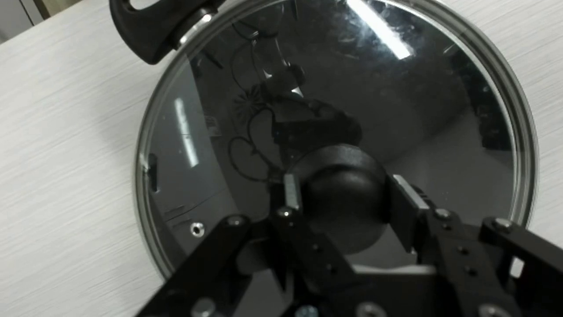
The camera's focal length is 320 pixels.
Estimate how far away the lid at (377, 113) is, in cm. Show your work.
Real size: about 24.0 cm
Endpoints: (138, 148), (522, 92)
Size in the image = sqrt((522 - 138)^2 + (148 - 92)^2) = 388 px
Distance = focal length * real size / size in the image = 320 * 24.0 / 388 = 19.8 cm
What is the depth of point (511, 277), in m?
0.122
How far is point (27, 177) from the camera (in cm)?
32.9
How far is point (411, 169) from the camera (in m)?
0.204
